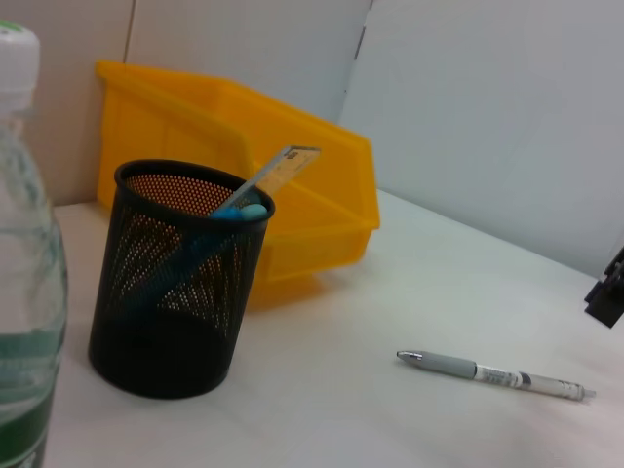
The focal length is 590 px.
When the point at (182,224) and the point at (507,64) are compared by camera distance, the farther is the point at (507,64).
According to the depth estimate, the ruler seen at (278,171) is 28cm from the camera.
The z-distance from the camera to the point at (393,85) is 82cm.
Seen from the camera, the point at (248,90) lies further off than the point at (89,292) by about 17cm.
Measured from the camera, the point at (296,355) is 38cm away.
